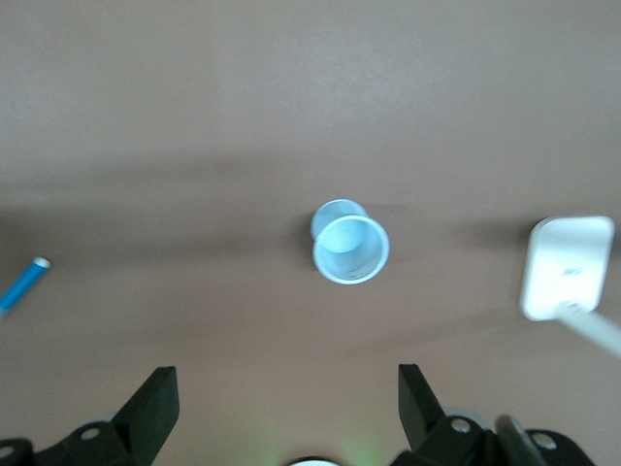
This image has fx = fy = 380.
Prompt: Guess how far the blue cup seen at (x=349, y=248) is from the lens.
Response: 21.7 inches.

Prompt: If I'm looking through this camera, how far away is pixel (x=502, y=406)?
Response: Its depth is about 26.4 inches.

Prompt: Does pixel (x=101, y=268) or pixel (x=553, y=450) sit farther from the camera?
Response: I'd go with pixel (x=101, y=268).

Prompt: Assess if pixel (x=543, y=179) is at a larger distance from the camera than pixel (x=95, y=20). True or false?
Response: True.

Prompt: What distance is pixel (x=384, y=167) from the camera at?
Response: Looks like 20.8 inches.

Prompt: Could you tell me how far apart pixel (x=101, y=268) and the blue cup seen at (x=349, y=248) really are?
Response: It's about 14.3 inches.

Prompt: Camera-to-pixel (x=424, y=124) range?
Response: About 20.3 inches.

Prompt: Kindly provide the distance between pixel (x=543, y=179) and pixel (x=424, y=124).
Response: approx 8.0 inches

